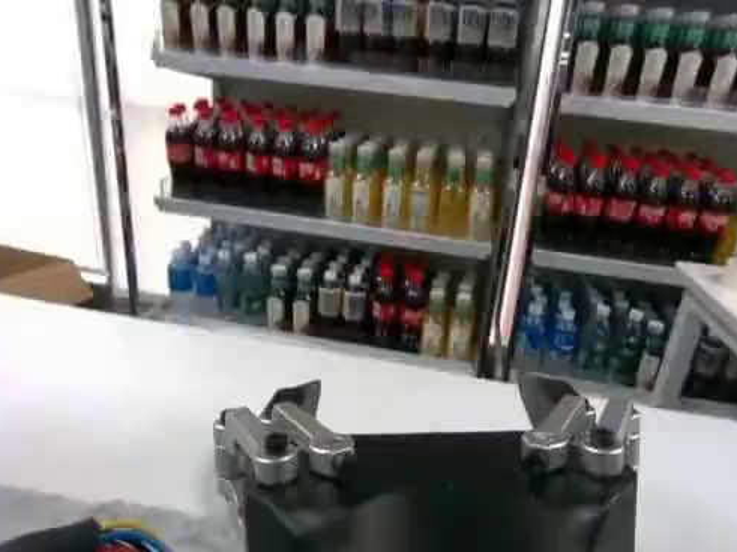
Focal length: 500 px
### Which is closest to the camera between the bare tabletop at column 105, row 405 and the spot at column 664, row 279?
The bare tabletop at column 105, row 405

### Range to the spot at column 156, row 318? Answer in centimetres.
140.0 centimetres

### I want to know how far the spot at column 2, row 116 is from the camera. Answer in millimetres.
2134 millimetres

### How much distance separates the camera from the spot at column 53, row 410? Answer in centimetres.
41.7 centimetres

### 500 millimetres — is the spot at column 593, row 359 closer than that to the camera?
No

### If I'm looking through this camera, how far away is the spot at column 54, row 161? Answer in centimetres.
214.5 centimetres

